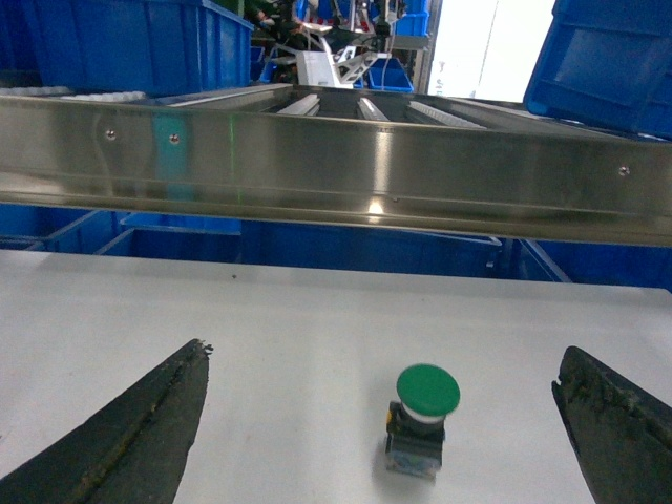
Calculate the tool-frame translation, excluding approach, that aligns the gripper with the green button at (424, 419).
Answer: Go 38mm to the right and 137mm down.
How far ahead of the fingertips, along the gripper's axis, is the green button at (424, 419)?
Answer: 93mm along the approach axis.
